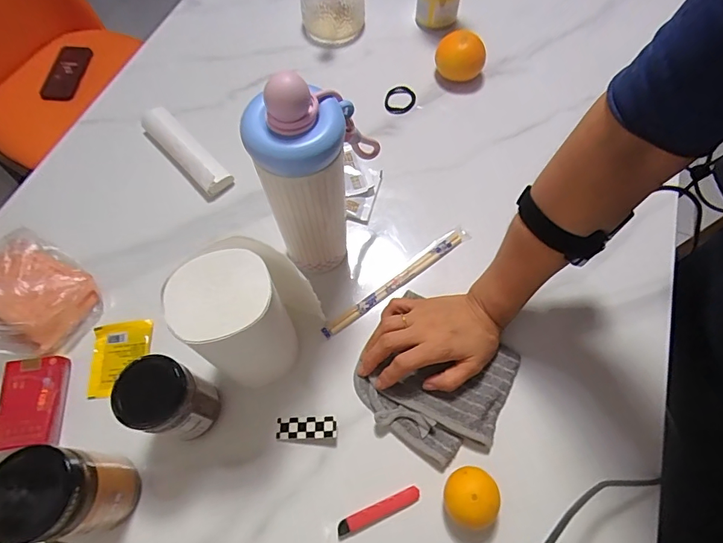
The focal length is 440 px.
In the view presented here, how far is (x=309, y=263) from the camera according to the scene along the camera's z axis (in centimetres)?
48.6

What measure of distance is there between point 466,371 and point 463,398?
0.104ft

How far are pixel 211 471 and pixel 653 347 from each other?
0.470 meters

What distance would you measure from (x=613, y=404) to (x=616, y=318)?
93 mm

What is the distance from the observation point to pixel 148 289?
521mm

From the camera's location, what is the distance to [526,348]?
47.4 cm

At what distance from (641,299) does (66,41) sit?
55.45 inches

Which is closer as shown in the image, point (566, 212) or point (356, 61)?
point (566, 212)

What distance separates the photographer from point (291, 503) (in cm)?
40.6

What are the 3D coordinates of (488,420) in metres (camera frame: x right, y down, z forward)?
(0.125, 0.147, 0.430)

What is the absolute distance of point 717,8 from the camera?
0.717 feet

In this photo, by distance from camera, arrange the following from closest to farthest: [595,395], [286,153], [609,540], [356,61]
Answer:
[286,153]
[609,540]
[595,395]
[356,61]

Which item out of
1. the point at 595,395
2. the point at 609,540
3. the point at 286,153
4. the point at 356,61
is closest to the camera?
the point at 286,153

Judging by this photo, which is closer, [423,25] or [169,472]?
[169,472]

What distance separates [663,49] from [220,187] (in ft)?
1.519

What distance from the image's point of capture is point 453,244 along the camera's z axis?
1.700 ft

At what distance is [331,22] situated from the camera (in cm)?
65.2

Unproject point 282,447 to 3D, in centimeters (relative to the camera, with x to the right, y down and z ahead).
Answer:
(-7.6, 17.1, 42.5)

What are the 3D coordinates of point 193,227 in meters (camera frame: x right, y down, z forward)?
(-0.206, -0.054, 0.535)

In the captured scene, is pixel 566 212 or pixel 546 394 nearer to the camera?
pixel 566 212

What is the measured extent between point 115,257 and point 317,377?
0.282m

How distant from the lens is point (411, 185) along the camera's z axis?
563mm

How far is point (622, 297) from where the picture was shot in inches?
19.34
